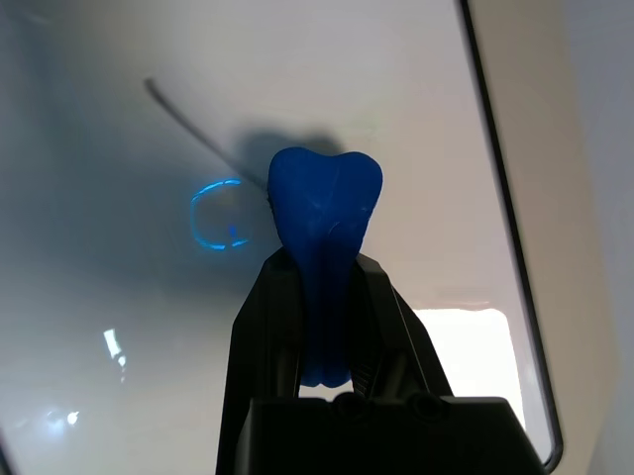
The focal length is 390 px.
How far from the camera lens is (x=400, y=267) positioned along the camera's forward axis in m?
0.175

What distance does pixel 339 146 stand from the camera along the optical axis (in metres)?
0.158

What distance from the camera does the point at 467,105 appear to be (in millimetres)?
170

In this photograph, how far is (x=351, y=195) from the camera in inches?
4.81

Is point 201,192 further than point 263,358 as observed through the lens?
Yes

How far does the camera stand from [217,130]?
147 millimetres

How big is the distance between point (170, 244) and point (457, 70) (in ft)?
0.457

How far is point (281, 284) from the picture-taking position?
103 millimetres

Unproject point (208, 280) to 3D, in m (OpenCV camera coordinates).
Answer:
(-0.041, 0.017, 0.156)

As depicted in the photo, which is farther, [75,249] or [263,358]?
[75,249]

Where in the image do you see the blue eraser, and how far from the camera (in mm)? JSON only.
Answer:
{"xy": [326, 214], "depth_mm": 121}

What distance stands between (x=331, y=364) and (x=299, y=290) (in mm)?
33

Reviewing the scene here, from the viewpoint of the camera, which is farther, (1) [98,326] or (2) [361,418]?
(1) [98,326]

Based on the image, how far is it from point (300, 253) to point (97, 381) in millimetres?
101

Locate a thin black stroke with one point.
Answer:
(183, 119)

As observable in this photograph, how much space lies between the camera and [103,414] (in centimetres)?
15.5

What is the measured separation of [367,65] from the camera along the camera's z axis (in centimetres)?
15.5

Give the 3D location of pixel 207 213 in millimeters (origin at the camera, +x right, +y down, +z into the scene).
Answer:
(-40, -9, 151)

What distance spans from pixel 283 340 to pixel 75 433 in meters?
0.125
